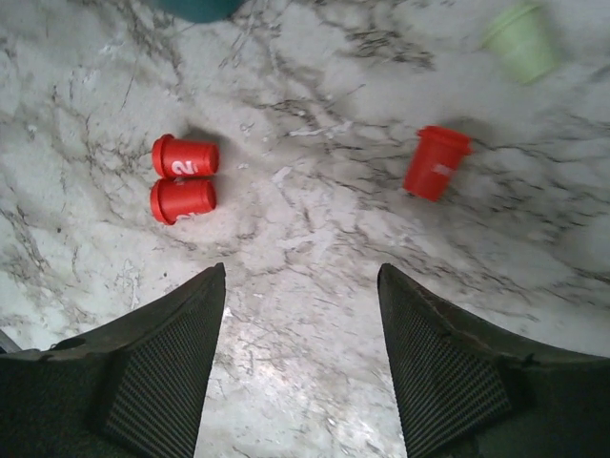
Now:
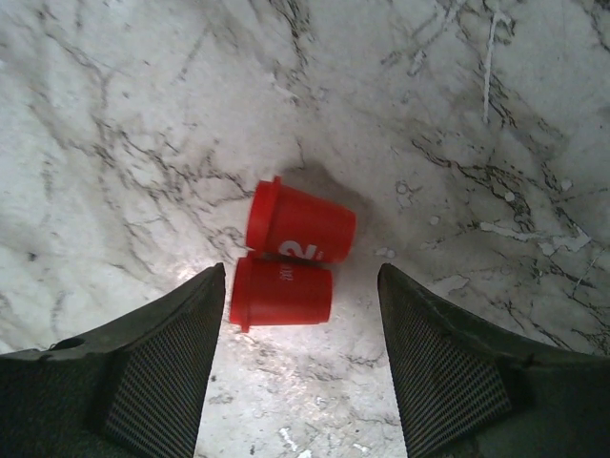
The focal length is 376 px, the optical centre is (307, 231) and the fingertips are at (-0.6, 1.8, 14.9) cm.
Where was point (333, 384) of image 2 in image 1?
[232, 256]
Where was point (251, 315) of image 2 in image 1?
[163, 210]
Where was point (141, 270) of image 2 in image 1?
[117, 219]
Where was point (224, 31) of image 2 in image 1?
[140, 76]
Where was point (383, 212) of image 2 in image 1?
[236, 143]
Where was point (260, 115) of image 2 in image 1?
[165, 112]
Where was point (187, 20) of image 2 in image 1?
[122, 77]
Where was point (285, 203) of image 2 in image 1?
[169, 144]
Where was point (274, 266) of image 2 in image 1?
[173, 181]
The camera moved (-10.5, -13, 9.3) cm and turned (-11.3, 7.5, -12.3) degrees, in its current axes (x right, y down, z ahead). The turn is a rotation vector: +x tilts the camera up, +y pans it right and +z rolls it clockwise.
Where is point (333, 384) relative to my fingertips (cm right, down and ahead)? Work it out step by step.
Match in image 1: (232, 256)
Lens distortion: small
Without the rotation = (232, 256) rotated by (11.3, -7.5, 12.3) degrees = (183, 159)
Shift in y = 159 - 384 = -225 px
Pixels from centre = 159 - 231 = -72 px
Depth = (focal length * move down - pixels from centre * move ahead) / shift = (376 * (-13) - (-72) * 9.3) / (-225) = (-4888 - (-669.6)) / (-225) = -4218.4 / (-225) = 18.7 cm
Right of the camera = (x - centre x) * depth / focal length = (333 - 307) * 18.7 / 376 = 1.3 cm
Down from the camera = (y - centre y) * depth / focal length = (384 - 231) * 18.7 / 376 = 7.6 cm
From the fingertips = (right, down, depth) - fingertips = (1.3, 7.6, 18.7) - (-0.6, 1.8, 14.9) = (1.9, 5.8, 3.8) cm
Between the fingers? no
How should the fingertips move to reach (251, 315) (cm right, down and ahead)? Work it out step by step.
Match in image 1: (163, 210)
Lens distortion: small
Without the rotation = (163, 210) rotated by (11.3, -7.5, 12.3) degrees = (113, 91)
Shift in y = 91 - 315 = -224 px
Pixels from centre = 91 - 231 = -140 px
Depth = (focal length * move down - pixels from centre * move ahead) / shift = (376 * (-13) - (-140) * 9.3) / (-224) = (-4888 - (-1302)) / (-224) = -3586 / (-224) = 16.0 cm
Right of the camera = (x - centre x) * depth / focal length = (251 - 307) * 16.0 / 376 = -2.4 cm
Down from the camera = (y - centre y) * depth / focal length = (315 - 231) * 16.0 / 376 = 3.6 cm
From the fingertips = (right, down, depth) - fingertips = (-2.4, 3.6, 16.0) - (-0.6, 1.8, 14.9) = (-1.8, 1.8, 1.1) cm
Between the fingers? no
